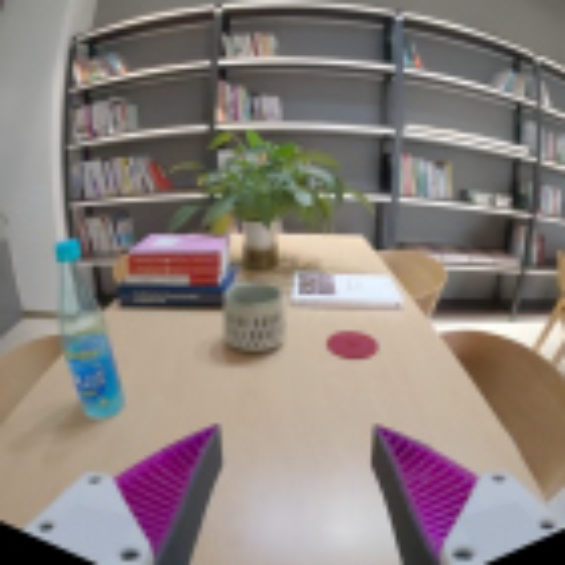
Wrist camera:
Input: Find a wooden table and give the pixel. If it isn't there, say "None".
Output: (264, 449)
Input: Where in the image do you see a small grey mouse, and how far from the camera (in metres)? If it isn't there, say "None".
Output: None
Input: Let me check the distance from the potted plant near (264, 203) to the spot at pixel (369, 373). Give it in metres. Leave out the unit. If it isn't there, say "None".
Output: 0.5
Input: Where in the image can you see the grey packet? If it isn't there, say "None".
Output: None
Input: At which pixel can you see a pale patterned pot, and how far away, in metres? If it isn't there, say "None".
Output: (256, 316), 0.5 m
